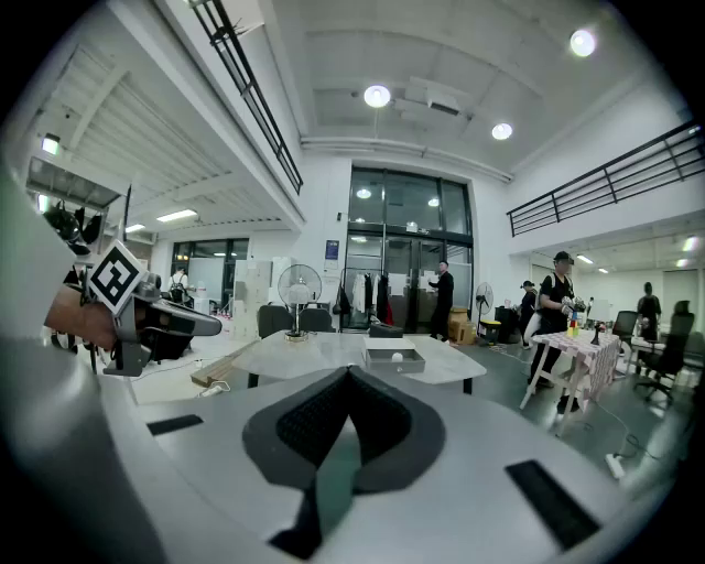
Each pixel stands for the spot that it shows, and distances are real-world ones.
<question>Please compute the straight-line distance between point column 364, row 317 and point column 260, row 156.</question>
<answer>3.69 m</answer>
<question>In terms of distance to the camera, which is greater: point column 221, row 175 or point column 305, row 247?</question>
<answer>point column 305, row 247</answer>
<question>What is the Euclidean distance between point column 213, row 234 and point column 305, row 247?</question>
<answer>2.78 m</answer>
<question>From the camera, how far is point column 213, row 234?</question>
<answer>3.67 m</answer>
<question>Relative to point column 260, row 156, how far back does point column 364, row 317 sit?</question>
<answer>2.43 m</answer>
